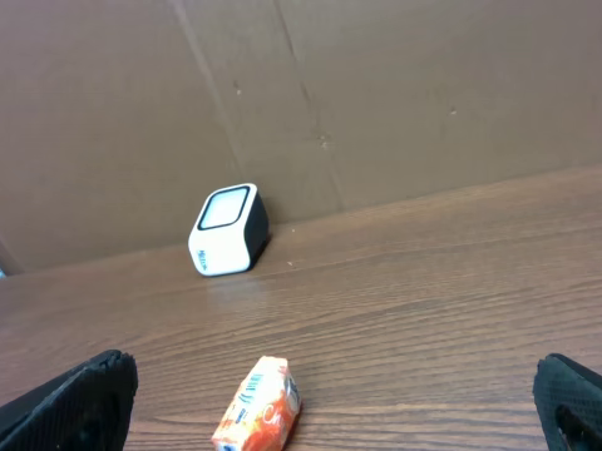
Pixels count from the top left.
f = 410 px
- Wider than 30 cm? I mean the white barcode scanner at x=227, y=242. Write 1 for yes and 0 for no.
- 0
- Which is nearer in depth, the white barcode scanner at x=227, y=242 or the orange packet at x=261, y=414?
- the orange packet
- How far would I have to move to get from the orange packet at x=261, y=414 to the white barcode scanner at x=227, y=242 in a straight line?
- ~31.3 cm
